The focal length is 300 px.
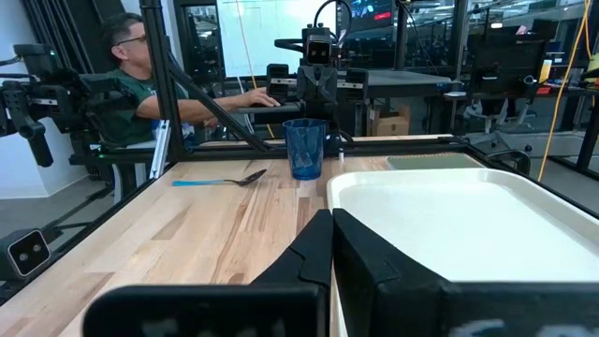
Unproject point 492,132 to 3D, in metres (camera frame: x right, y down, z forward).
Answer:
(2.157, -0.431, 3.486)

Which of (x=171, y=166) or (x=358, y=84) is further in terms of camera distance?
(x=171, y=166)

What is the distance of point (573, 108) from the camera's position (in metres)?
3.471

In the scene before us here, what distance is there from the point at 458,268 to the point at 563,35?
9.847 ft

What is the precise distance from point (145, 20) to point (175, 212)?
1.406 ft

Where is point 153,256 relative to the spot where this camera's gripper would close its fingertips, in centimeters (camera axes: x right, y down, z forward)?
(-21.3, 9.6, 29.2)

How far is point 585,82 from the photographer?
2.363 meters

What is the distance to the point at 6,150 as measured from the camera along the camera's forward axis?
7.661 ft

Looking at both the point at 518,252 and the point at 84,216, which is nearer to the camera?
the point at 518,252

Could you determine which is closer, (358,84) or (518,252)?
(518,252)

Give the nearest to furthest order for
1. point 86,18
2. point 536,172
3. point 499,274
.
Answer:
1. point 499,274
2. point 86,18
3. point 536,172

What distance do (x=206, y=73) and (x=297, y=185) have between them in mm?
3303

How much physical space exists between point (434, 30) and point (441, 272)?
347.6 centimetres

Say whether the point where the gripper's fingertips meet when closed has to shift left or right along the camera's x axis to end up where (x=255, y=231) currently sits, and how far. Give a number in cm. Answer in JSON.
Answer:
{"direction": "left", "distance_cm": 8.4}

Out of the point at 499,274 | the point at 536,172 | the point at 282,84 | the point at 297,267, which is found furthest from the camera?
the point at 536,172

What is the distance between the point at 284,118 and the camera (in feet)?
3.592

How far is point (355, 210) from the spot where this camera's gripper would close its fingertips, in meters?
0.394

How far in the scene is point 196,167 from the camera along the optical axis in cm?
72.1

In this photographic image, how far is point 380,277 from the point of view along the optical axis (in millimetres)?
60

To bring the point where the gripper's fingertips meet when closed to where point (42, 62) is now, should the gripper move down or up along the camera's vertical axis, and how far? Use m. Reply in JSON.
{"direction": "up", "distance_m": 0.214}

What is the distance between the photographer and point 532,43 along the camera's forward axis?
6.783 ft

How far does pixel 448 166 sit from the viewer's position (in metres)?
0.665

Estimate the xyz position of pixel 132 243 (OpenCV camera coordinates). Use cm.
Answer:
(-24.7, 10.6, 43.0)

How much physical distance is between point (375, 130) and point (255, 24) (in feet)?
5.713

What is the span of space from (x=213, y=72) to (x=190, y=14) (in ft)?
2.107

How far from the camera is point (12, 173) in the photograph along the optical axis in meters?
2.408

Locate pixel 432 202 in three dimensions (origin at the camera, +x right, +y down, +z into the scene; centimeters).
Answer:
(21.3, 5.5, 50.9)
